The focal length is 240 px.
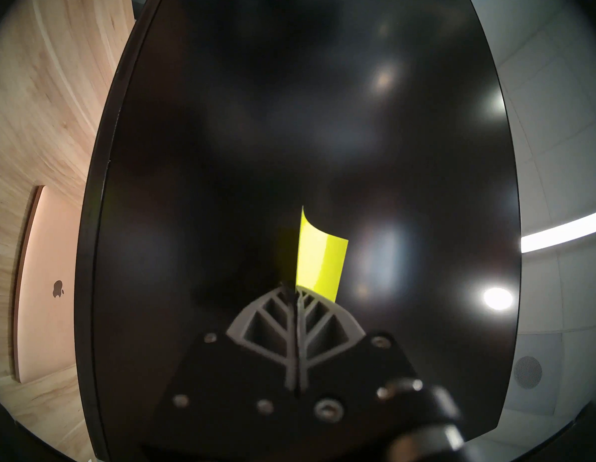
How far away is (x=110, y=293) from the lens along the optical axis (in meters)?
0.137

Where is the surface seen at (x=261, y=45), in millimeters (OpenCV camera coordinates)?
(-28, -141, 167)

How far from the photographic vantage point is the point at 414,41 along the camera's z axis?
7.68 inches

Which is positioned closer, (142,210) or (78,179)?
(142,210)

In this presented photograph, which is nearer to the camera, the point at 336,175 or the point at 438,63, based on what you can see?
the point at 336,175

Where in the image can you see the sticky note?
(320, 261)

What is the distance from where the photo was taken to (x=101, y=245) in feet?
0.452

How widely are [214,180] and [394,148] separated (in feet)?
0.442

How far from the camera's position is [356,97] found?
0.178 meters

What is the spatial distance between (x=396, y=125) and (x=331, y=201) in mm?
84

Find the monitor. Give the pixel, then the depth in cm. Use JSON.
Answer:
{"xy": [289, 119], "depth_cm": 16.7}

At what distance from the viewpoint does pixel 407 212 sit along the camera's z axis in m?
0.178

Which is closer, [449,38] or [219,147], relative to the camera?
[219,147]

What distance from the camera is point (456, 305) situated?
0.594ft

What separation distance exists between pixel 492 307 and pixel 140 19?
1.246ft

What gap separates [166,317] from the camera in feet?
0.467

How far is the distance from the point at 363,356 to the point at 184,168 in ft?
0.481

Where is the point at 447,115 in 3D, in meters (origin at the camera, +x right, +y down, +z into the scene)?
(0.131, -0.100, 0.193)

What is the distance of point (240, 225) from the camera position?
15.5cm
